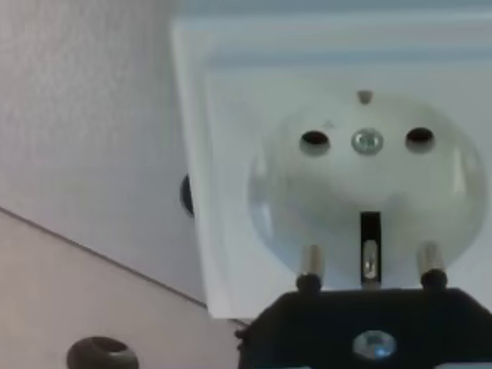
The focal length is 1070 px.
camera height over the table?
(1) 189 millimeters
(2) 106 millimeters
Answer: (1) 189 millimeters
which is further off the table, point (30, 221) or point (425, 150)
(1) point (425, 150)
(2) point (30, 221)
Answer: (1) point (425, 150)
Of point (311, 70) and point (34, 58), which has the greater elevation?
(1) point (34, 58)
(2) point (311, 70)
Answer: (2) point (311, 70)
